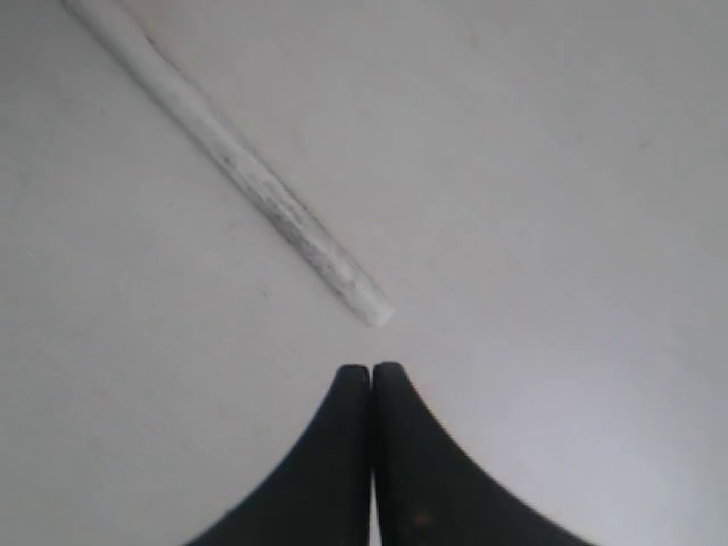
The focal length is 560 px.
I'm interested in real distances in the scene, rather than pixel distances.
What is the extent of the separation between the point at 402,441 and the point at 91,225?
0.176 metres

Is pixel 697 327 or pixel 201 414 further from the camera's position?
pixel 697 327

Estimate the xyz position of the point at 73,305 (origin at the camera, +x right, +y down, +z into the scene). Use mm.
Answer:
(-112, 21, 219)

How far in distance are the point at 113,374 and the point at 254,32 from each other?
0.480 ft

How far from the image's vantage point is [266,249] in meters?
0.231

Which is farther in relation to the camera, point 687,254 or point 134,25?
point 687,254

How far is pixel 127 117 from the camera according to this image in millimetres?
216

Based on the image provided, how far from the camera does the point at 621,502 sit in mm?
276

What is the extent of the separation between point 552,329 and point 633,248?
0.053m

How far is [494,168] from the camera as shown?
244 mm

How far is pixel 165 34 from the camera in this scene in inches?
8.49

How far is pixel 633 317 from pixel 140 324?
21.9cm

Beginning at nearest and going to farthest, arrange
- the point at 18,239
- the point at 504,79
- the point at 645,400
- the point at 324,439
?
the point at 324,439
the point at 18,239
the point at 504,79
the point at 645,400

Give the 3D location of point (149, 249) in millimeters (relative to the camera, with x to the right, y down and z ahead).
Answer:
(-84, -1, 222)

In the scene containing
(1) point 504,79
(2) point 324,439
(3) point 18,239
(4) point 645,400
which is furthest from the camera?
(4) point 645,400

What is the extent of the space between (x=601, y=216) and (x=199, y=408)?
195 millimetres

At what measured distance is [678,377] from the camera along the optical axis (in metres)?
0.273

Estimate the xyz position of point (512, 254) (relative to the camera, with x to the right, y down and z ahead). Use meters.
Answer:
(0.067, 0.001, 0.250)

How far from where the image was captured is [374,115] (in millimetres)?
233

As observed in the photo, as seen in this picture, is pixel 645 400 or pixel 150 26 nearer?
pixel 150 26

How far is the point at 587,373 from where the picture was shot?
264 millimetres

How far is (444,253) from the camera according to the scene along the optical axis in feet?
0.802

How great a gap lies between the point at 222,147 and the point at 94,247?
62mm
